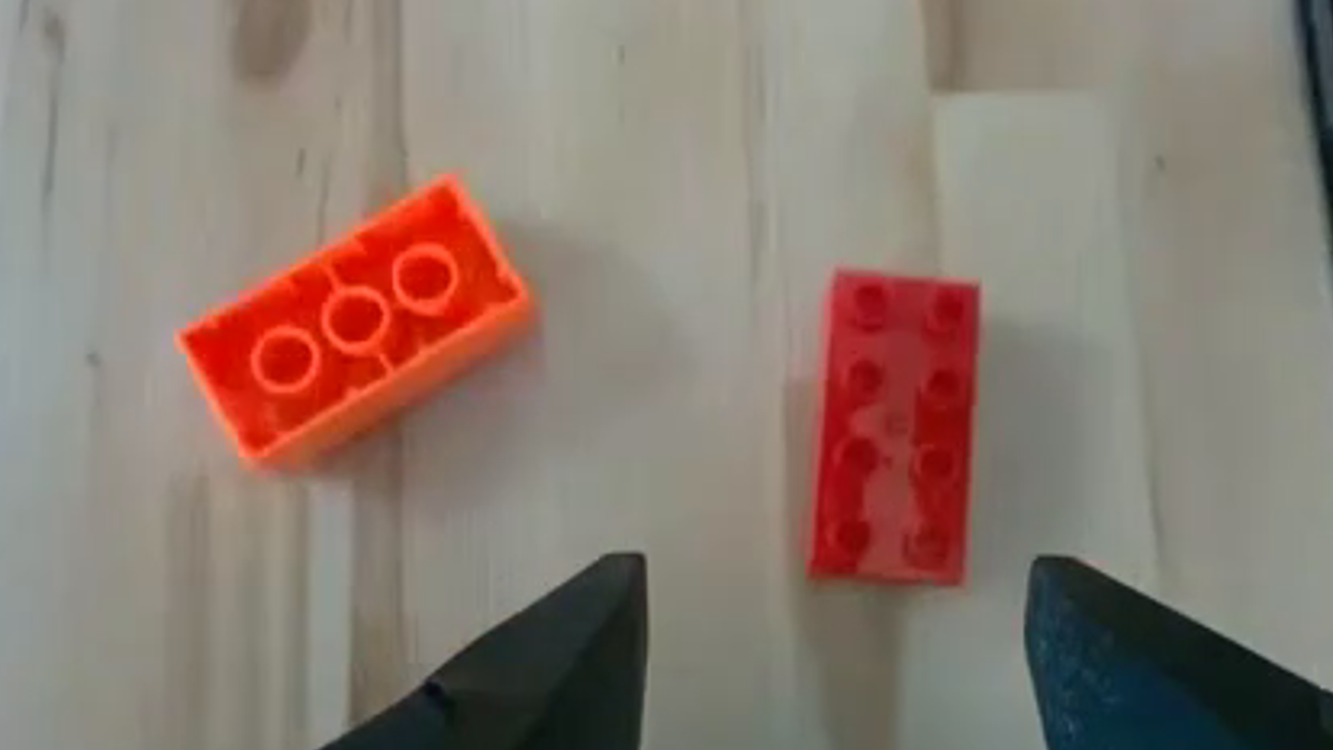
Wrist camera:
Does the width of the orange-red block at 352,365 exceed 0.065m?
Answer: No.
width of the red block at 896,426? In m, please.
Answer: 0.031m.
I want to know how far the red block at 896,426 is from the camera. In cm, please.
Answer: 21.3cm.
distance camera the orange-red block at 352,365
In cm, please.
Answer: 21.3cm.
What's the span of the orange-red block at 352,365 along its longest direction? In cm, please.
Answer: 6.4cm.
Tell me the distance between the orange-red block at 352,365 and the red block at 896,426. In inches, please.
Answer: 4.4in.
